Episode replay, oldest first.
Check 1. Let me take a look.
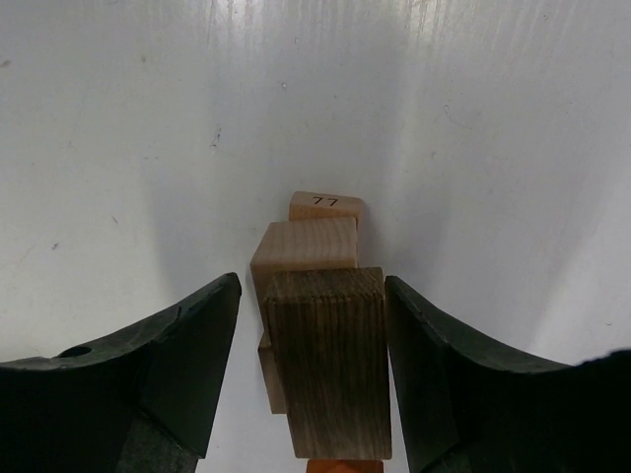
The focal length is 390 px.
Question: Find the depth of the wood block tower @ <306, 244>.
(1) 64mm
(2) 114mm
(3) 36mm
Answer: 2

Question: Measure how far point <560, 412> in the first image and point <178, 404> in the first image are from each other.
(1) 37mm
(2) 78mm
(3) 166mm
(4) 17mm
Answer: 2

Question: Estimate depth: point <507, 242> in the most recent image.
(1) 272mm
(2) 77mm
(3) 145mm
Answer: 3

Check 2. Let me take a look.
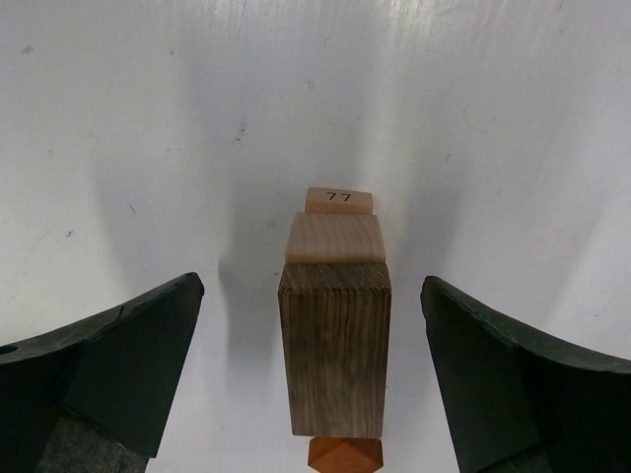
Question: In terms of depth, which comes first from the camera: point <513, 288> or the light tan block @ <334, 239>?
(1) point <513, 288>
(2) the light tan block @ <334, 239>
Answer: 2

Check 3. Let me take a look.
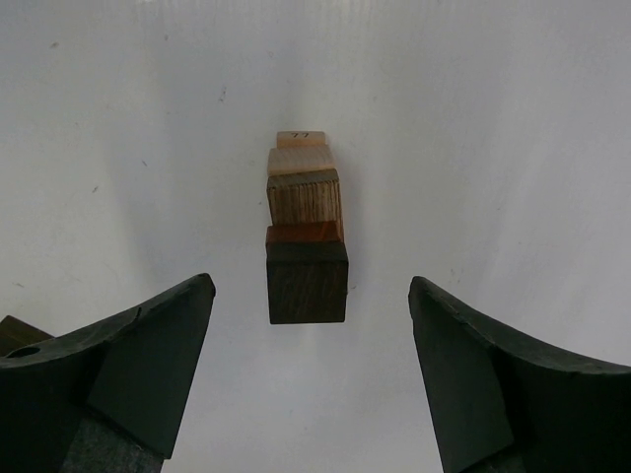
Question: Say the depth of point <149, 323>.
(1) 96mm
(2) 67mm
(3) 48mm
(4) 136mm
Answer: 1

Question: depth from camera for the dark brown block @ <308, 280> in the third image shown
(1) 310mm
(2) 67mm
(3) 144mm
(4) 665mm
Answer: 3

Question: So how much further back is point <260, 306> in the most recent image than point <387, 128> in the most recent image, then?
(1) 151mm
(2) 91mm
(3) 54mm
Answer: 3

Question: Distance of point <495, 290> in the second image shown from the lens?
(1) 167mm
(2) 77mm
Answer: 1

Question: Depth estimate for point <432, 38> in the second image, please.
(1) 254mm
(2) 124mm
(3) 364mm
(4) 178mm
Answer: 2

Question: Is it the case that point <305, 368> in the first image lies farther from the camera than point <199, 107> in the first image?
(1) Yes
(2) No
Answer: 2

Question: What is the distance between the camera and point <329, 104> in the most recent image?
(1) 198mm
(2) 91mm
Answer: 1

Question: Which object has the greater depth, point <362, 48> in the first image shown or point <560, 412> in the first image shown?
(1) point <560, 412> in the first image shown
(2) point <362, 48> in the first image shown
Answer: 2

